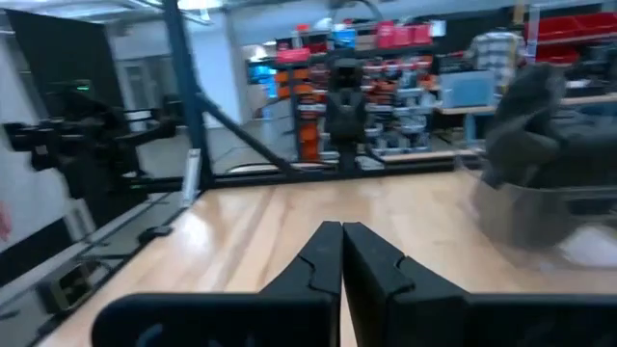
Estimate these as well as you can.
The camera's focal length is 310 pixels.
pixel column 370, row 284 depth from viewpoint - 7.0 centimeters.
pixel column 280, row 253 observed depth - 46.5 centimeters.
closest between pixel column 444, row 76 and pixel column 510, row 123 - Pixel column 510, row 123.
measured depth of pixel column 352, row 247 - 8.4 centimeters.
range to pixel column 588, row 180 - 35.1 centimeters.
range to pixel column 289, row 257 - 45.4 centimeters.
